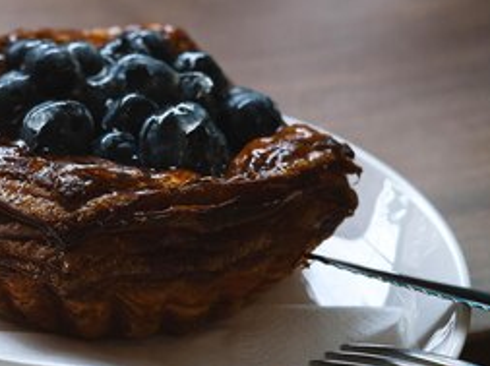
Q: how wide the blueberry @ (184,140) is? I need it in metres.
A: 0.020 metres.
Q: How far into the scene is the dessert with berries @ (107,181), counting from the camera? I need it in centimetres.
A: 42.1 centimetres.
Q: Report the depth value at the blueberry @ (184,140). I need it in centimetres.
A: 42.9 centimetres.
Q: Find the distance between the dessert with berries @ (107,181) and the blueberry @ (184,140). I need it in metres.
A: 0.022 metres.
